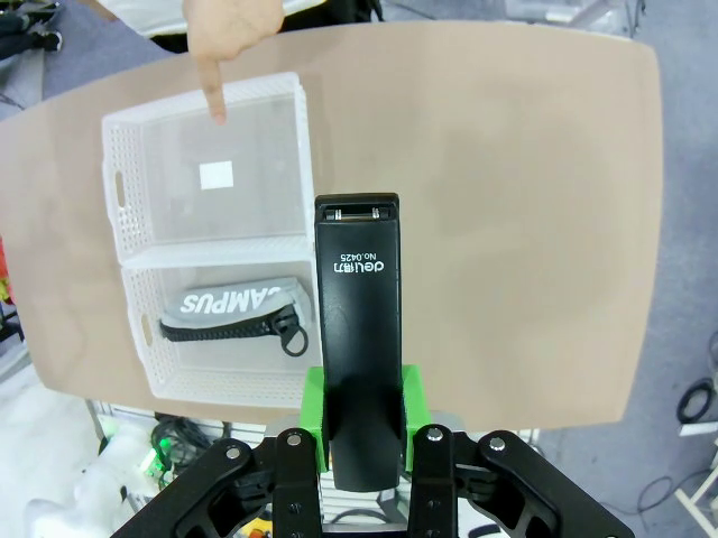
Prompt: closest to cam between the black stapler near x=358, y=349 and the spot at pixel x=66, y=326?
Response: black stapler near x=358, y=349

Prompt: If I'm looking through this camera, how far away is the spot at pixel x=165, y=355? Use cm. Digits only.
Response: 59.5

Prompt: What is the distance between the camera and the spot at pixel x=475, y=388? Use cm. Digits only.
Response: 57.8

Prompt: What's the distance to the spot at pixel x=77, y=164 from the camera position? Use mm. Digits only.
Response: 550

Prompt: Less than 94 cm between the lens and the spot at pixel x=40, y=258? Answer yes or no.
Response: yes

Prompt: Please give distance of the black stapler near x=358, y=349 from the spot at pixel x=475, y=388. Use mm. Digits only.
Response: 507

